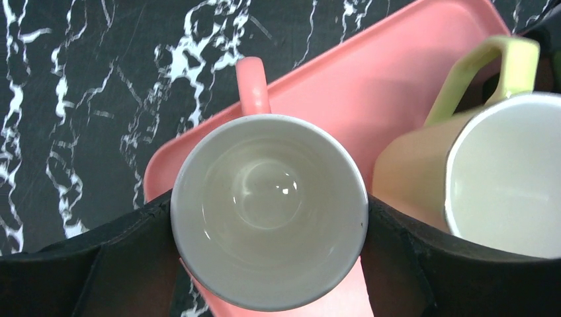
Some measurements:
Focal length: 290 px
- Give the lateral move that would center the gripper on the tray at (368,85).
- 0.077 m to the right
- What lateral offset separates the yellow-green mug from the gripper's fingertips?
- 0.095 m to the right
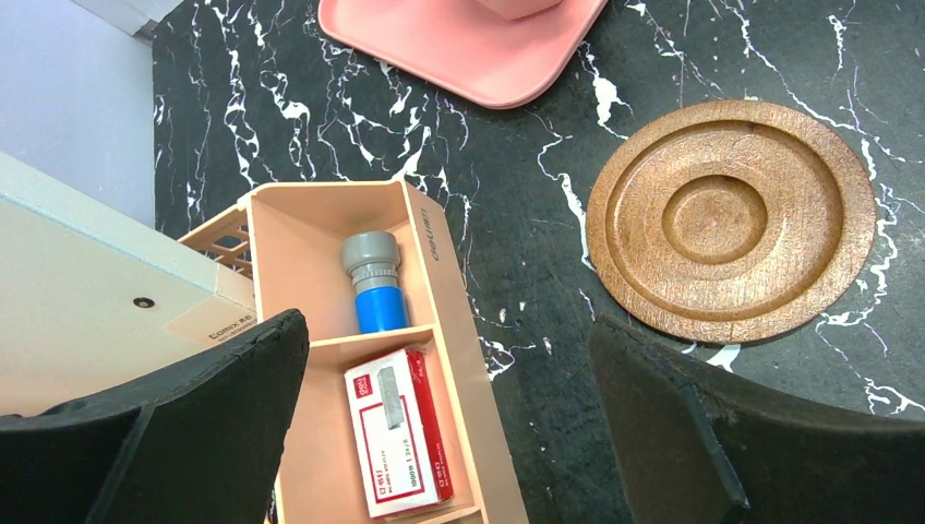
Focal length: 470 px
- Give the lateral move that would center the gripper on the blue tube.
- 0.038 m to the left
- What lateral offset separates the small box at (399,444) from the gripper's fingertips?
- 0.022 m to the left
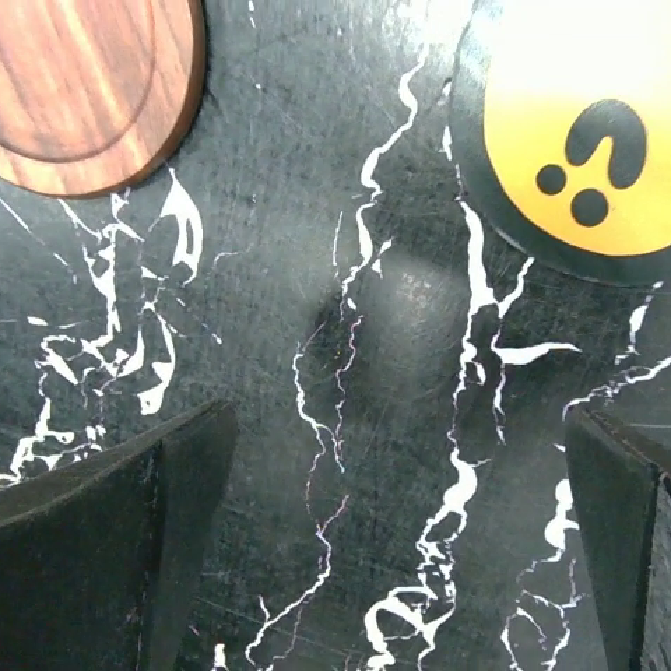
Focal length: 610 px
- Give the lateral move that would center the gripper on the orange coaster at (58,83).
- 0.092 m to the left
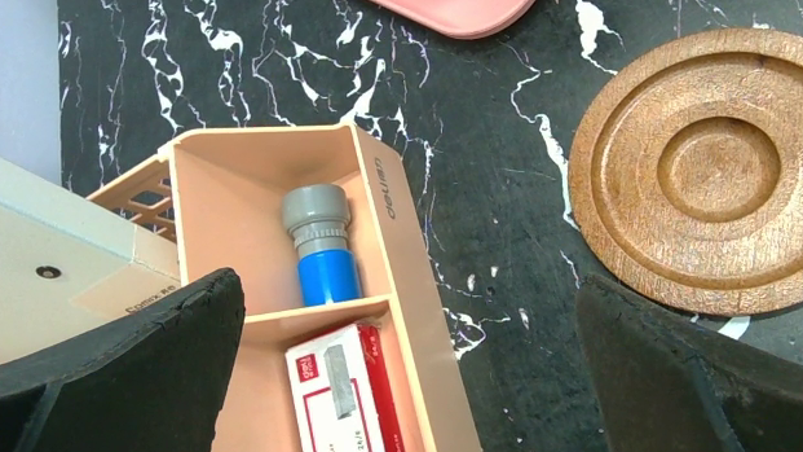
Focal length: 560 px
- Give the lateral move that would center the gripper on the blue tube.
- 0.039 m to the left
